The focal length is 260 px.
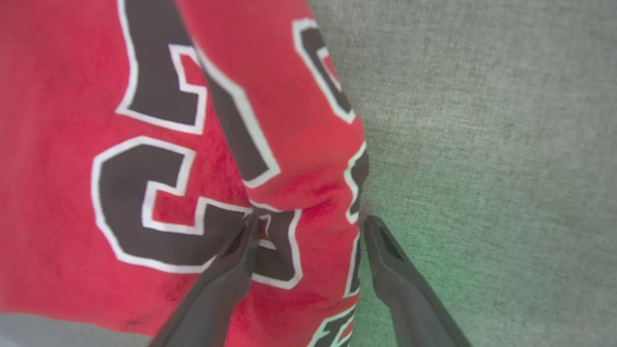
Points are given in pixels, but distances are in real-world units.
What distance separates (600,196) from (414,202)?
68 millimetres

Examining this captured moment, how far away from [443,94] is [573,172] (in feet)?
0.184

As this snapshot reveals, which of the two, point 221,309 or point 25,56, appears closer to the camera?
point 221,309

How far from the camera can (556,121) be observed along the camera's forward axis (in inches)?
3.72

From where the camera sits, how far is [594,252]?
0.096 meters

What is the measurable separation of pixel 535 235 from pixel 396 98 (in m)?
0.074

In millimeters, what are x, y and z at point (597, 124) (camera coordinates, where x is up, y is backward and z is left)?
(18, -93, -106)

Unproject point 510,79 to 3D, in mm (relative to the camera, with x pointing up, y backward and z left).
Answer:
(35, -96, -74)

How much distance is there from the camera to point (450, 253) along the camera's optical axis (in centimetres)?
10.4

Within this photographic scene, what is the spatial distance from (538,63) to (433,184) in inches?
2.27

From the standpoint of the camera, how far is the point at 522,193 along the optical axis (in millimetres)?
98

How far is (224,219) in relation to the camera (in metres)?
0.100

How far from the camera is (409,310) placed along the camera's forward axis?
0.221 feet

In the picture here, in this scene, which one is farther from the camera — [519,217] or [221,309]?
[519,217]

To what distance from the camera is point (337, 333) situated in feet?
0.326

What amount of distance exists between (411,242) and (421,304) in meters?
0.041

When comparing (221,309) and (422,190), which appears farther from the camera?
(422,190)

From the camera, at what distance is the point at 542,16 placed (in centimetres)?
9.3

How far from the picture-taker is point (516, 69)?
0.313 ft

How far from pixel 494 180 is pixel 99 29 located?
0.554 ft

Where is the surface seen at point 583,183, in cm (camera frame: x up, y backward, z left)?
(-0.4, -9.5, -10.2)
